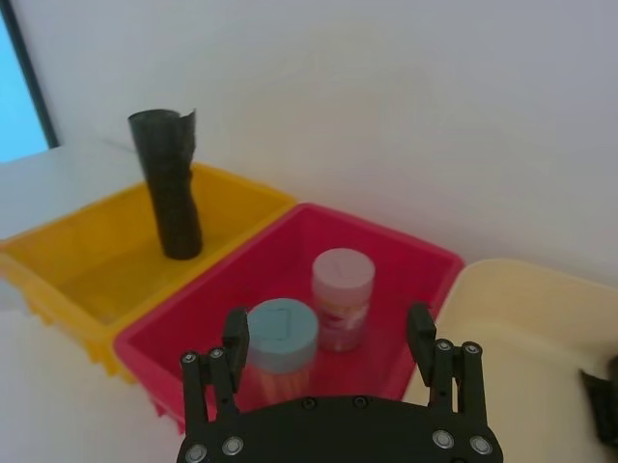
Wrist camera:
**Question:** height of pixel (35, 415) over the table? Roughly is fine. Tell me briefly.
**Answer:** It's 0 centimetres up.

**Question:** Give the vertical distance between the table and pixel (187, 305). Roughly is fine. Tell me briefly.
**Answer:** It's 6 centimetres up.

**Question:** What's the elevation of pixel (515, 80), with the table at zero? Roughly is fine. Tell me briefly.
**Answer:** It's 21 centimetres up.

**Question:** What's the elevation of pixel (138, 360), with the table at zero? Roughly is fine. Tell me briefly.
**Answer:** It's 7 centimetres up.

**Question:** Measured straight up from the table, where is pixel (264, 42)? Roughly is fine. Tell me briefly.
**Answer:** Its height is 21 centimetres.

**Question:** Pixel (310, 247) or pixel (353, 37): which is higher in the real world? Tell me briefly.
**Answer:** It's pixel (353, 37).

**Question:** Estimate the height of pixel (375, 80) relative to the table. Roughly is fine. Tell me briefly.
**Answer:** It's 19 centimetres up.

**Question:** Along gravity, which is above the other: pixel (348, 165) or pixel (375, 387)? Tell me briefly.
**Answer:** It's pixel (348, 165).

